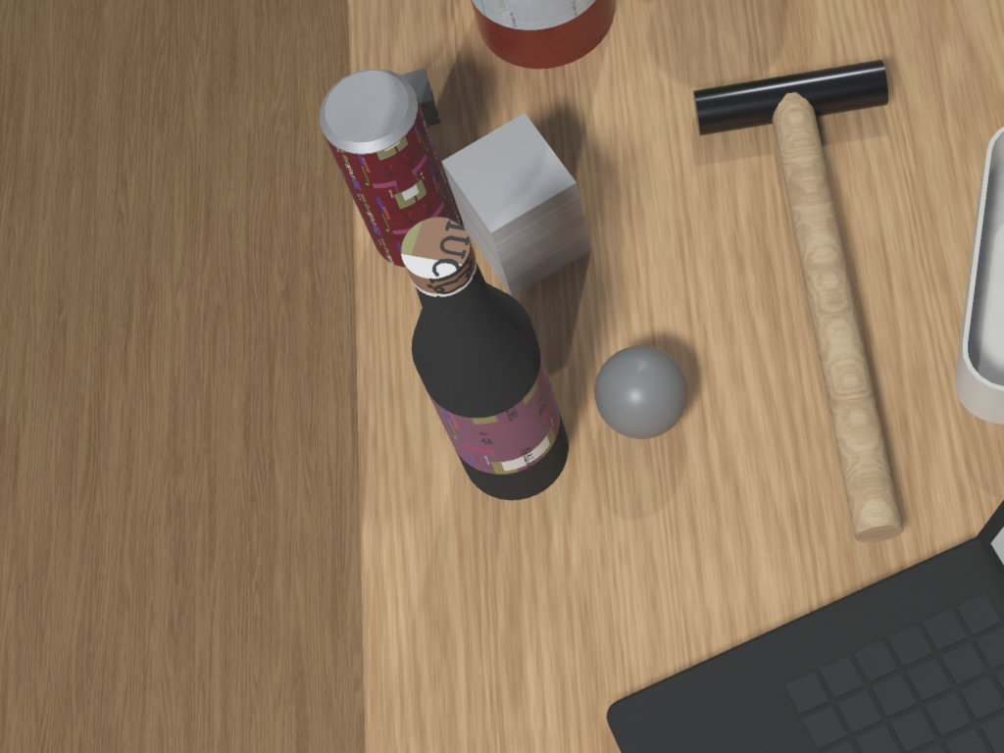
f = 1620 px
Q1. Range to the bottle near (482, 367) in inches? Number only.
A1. 29.6

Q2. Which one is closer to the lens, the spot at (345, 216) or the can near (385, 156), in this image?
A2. can near (385, 156)

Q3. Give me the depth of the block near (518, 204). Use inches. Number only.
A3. 34.6

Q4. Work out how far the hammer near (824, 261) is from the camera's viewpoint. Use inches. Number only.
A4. 35.1

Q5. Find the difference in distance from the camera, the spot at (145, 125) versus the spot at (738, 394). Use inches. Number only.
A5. 44.7

